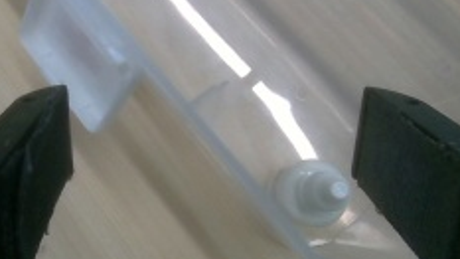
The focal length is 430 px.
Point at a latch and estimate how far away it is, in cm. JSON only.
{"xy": [77, 58], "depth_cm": 20.8}
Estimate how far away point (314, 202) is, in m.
0.24
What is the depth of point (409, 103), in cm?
8.9
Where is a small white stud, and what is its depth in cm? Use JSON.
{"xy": [314, 192], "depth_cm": 24.7}
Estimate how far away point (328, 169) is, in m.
0.25
